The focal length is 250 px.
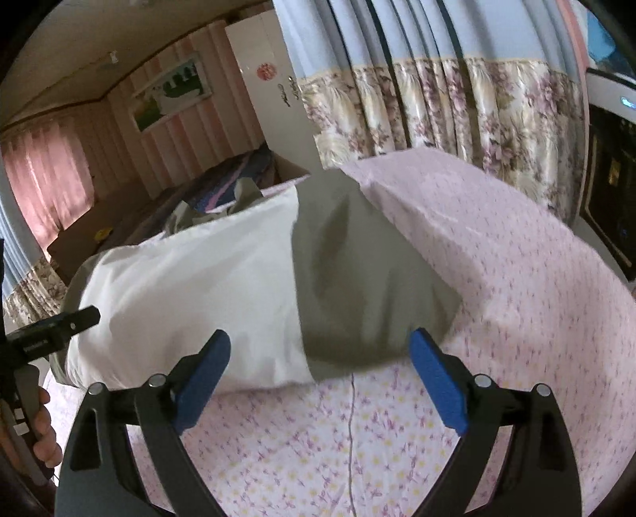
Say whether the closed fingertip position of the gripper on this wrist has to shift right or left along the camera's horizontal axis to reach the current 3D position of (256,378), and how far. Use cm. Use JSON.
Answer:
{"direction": "left", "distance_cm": 4.5}

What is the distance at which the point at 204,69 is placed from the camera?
211.8 cm

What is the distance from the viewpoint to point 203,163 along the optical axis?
290.5cm

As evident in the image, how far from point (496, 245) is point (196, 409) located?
269 mm

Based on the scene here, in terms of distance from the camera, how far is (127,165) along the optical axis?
2590 mm

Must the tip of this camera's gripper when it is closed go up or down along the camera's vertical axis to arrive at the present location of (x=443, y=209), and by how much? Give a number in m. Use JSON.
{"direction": "up", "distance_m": 0.103}

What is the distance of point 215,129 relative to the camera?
8.691ft

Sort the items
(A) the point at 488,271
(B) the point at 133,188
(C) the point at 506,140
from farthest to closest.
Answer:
(B) the point at 133,188 > (C) the point at 506,140 > (A) the point at 488,271

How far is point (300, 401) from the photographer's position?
0.490 feet

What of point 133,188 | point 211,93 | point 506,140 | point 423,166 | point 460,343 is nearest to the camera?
point 460,343

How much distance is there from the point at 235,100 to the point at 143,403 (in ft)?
10.88

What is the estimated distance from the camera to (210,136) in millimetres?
2695

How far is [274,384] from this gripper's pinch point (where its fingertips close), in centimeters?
6.8

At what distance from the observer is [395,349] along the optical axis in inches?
5.79

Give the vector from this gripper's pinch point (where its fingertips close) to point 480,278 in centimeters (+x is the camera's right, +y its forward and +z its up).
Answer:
(13.8, 4.8, 2.1)

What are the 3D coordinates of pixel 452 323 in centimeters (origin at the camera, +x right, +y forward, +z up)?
(9.6, 15.4, -4.5)

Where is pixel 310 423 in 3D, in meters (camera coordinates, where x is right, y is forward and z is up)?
(-0.006, 0.134, -0.106)

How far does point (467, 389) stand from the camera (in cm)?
6.3

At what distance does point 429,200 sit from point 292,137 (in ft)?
7.91

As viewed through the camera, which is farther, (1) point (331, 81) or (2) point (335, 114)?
(2) point (335, 114)

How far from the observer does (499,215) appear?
0.774 ft

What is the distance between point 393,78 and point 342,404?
25.85 inches

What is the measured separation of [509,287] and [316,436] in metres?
0.19

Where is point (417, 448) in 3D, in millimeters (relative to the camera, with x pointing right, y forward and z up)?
(56, 101, -107)

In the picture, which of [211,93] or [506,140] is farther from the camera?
[211,93]

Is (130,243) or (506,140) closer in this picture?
(506,140)

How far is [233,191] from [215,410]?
1.48m
